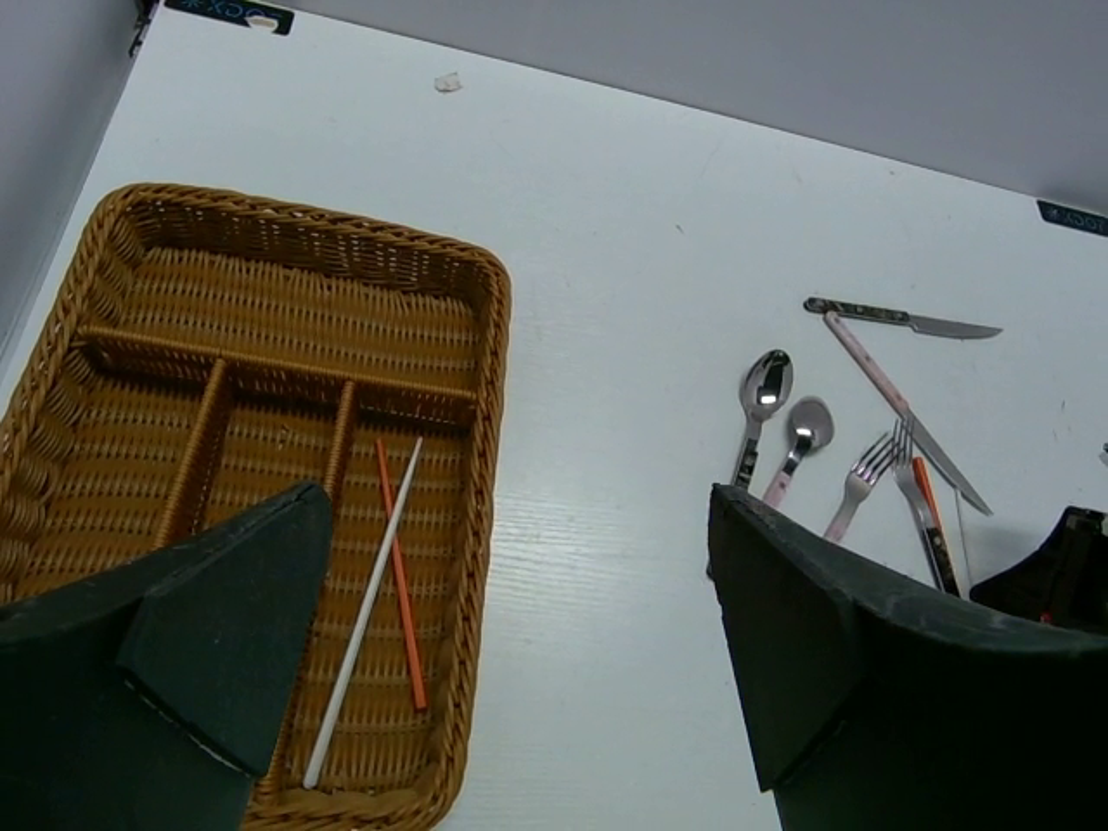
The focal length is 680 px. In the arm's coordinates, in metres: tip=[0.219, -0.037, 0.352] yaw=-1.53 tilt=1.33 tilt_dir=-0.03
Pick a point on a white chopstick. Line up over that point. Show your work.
White chopstick: at (409, 475)
Spot straight below the gripper: (401, 654)
Gap right in the image: about -0.005 m
Gap up in the image: about 0.122 m
Image right, in the arm's axes = (cos(yaw), sin(yaw)) = (cos(-1.53), sin(-1.53)) = (0.041, -0.999)
Image up, in the arm's axes = (-sin(yaw), cos(yaw)) = (0.999, 0.041)
Move = gap right * image right + gap up * image up = -0.005 * (0.041, -0.999) + 0.122 * (0.999, 0.041) = (0.122, 0.010) m
New position = tip + move = (0.219, -0.037) + (0.122, 0.010) = (0.341, -0.027) m
Length of the move = sqrt(0.122^2 + 0.010^2) = 0.122 m
Lined up already (within 0.02 m)? 0.122 >= 0.02, so no
